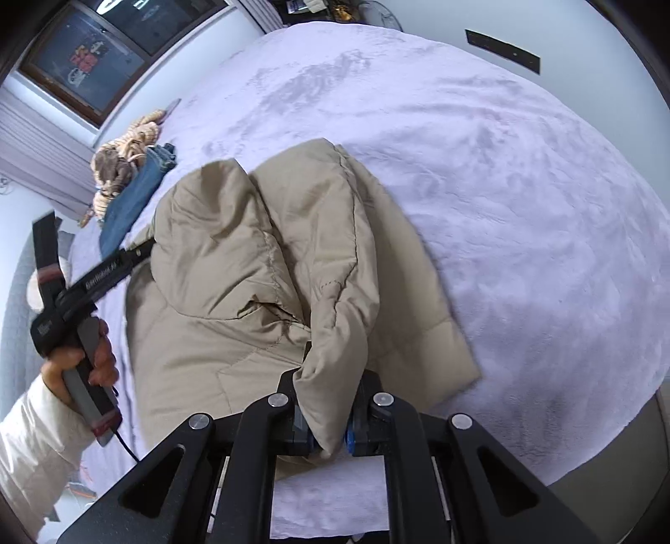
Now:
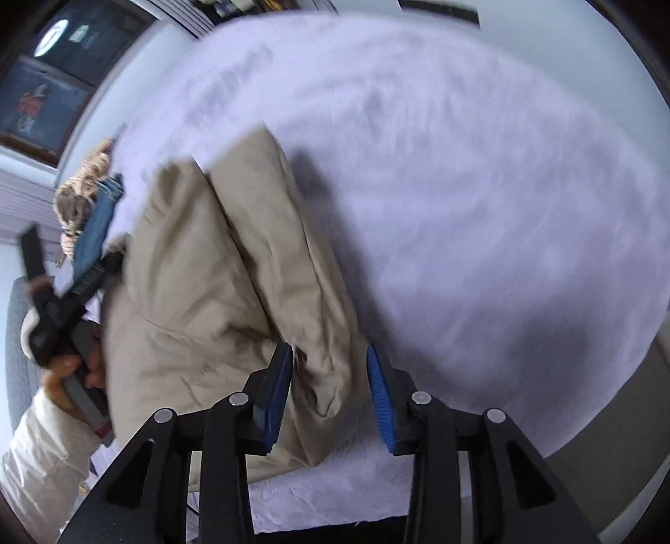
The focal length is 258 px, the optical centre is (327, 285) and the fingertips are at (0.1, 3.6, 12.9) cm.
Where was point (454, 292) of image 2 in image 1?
[551, 307]
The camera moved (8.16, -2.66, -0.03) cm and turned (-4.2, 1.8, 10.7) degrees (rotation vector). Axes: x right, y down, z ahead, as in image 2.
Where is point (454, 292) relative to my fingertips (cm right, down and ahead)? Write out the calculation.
Match in image 1: (551, 307)
Lens distortion: too large to triangulate
Estimated depth ≈ 13.7 cm
Right of the camera ≈ 7.4 cm
Down from the camera ≈ 0.4 cm
Offset = (right, down, depth) − fingertips = (7.4, 0.4, 13.7) − (0.1, 3.6, 12.9) = (7.3, -3.2, 0.8) cm
If I closed now, would that point be between the fingertips? no
